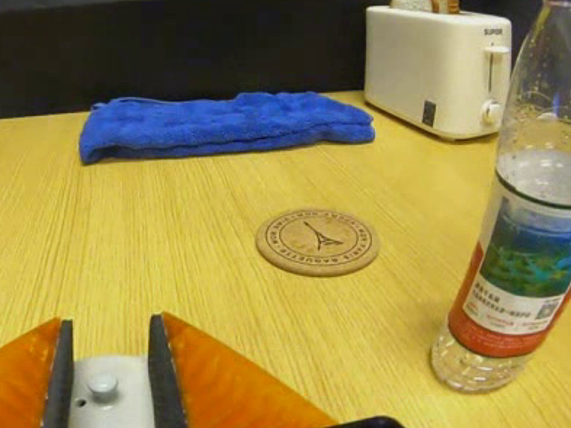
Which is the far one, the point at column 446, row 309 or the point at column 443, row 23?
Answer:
the point at column 443, row 23
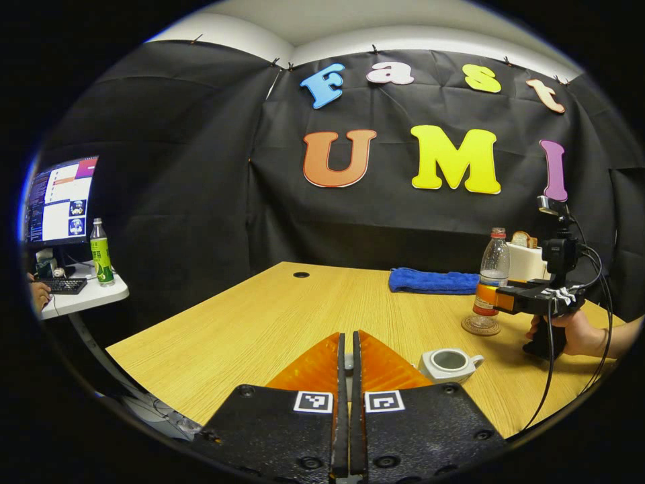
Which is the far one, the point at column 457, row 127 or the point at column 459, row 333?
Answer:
the point at column 457, row 127
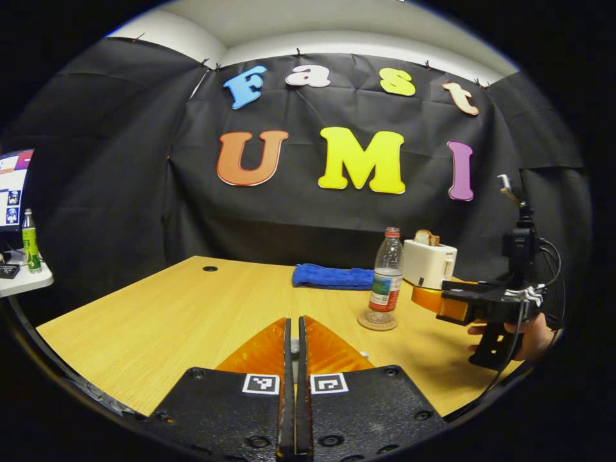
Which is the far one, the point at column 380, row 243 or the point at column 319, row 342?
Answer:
the point at column 380, row 243
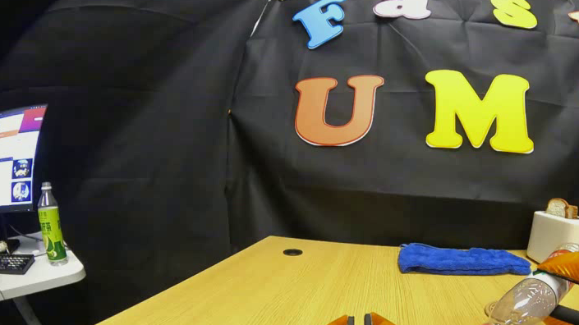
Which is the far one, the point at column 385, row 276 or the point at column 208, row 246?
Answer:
the point at column 208, row 246
